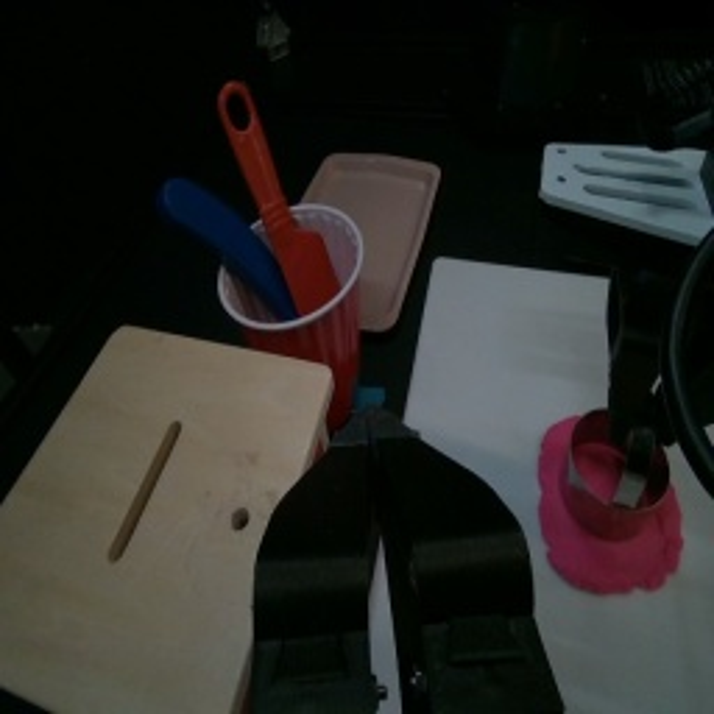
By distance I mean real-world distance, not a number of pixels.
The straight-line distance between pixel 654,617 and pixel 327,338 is 22.8cm.
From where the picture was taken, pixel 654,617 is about 24.9cm away.
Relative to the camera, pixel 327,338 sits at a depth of 27.4cm.
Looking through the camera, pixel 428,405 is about 34.3cm away.
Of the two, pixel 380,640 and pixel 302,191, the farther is pixel 302,191.
